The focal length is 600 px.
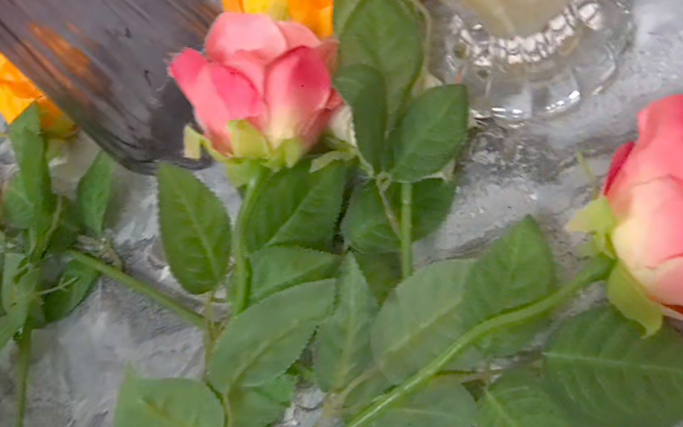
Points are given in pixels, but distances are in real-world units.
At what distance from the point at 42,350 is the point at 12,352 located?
0.027 meters

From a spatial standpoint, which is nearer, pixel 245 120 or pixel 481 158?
pixel 245 120

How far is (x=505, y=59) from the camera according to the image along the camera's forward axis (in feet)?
0.888

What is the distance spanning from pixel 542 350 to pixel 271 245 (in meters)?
0.129

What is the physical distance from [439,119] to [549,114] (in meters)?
0.054

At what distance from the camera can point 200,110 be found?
27.2cm

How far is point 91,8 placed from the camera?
305mm

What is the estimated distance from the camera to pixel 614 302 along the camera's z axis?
0.195 meters

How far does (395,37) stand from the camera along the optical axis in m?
0.268

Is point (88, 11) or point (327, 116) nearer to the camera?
point (327, 116)

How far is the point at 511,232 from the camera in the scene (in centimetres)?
23.5

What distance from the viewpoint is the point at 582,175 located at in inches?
10.03

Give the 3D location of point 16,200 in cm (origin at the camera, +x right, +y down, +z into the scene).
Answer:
(-20.8, -0.6, 42.7)

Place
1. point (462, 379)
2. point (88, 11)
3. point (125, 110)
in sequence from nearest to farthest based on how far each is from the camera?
point (462, 379)
point (88, 11)
point (125, 110)

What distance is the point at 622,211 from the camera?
0.627 feet

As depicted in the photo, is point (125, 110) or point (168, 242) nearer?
point (168, 242)

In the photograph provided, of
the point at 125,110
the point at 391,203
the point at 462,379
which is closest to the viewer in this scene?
the point at 462,379

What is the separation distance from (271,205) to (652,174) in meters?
0.164

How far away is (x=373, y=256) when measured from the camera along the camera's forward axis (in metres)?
0.273

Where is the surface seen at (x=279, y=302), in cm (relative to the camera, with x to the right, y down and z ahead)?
(-2.3, 3.4, 24.3)

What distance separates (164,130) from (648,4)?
0.262m

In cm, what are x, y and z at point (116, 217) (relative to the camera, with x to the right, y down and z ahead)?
(-13.8, 0.4, 40.1)

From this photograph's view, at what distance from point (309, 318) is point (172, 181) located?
0.075 m
